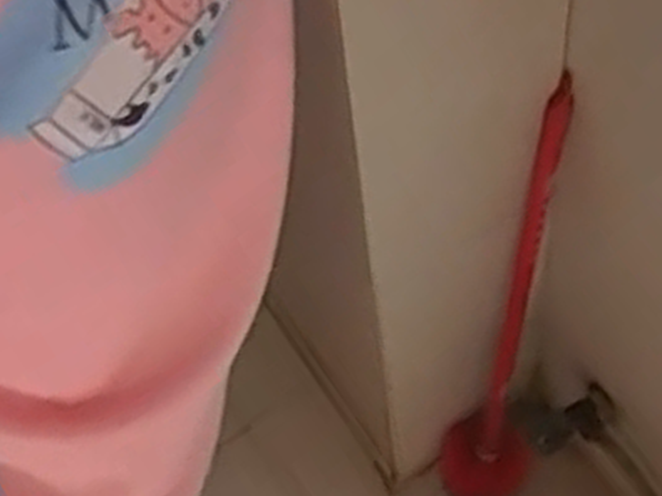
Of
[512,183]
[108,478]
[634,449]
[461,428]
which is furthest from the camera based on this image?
[461,428]

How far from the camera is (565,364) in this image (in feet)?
3.866

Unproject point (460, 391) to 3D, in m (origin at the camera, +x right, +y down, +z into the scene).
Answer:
(0.128, 0.142, 1.160)

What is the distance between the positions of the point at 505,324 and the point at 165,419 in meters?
0.789

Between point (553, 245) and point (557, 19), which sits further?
point (553, 245)

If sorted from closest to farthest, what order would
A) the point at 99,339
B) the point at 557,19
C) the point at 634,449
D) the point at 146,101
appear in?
the point at 146,101, the point at 99,339, the point at 557,19, the point at 634,449

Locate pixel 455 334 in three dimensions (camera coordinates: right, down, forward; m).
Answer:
(0.115, 0.080, 1.083)

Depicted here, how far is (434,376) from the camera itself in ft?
3.676

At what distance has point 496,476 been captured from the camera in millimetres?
1214

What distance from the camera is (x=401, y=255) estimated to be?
3.215 feet

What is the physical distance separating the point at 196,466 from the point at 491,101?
0.558 m

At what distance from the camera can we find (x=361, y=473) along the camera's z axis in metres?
1.237

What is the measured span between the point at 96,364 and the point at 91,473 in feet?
0.156

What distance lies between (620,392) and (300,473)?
36.4 centimetres

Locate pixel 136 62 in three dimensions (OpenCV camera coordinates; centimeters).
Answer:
(-3.8, -3.6, 23.4)

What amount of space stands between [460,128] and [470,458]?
427 millimetres

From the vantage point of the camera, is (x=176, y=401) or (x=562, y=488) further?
(x=562, y=488)

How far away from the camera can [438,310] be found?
1.044m

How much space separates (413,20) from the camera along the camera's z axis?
32.55 inches

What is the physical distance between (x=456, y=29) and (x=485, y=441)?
508mm

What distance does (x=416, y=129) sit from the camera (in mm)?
892

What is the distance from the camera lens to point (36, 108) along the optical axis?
22.0cm
